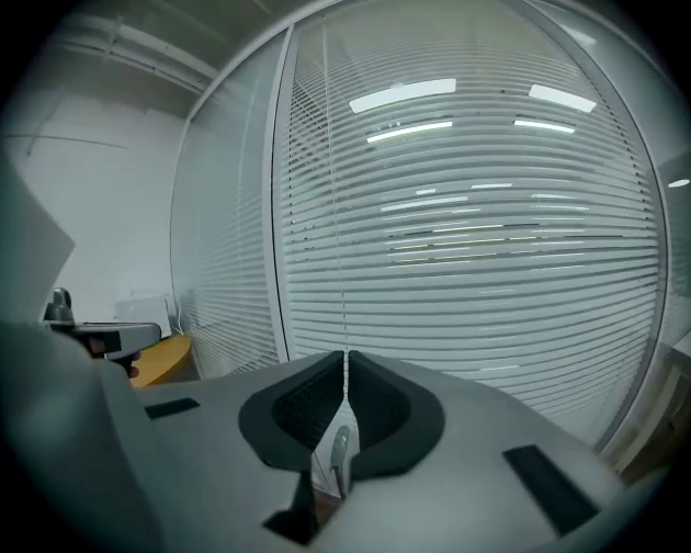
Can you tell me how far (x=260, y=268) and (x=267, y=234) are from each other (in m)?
0.08

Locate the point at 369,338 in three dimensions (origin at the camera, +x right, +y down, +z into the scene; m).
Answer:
(0.039, 0.103, 0.263)

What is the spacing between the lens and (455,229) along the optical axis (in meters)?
0.20

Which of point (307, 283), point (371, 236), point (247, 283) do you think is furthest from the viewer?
point (247, 283)

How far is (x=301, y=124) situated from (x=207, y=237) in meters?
0.52

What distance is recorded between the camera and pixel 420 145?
20.3 centimetres

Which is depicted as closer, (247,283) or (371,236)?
(371,236)

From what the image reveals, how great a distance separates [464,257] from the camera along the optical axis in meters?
0.20

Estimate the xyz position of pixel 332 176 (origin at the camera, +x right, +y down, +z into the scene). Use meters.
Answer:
(-0.023, -0.181, 0.271)

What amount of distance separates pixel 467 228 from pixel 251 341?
557mm

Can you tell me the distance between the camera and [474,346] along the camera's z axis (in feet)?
0.63

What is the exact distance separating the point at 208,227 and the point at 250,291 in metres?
0.37

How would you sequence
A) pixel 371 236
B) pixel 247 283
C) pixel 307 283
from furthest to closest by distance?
pixel 247 283 > pixel 307 283 > pixel 371 236

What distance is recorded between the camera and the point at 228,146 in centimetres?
45.3

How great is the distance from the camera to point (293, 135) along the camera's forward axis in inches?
11.98

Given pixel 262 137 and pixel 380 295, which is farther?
pixel 262 137

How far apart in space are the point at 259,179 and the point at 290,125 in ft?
0.51

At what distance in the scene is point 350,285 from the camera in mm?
272

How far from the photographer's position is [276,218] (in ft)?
1.10

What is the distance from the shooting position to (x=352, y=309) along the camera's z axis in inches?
10.76

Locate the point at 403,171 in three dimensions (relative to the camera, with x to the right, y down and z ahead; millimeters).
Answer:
(88, -160, 220)

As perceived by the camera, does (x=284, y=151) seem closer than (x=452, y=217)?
No

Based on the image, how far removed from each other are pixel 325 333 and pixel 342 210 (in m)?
0.22
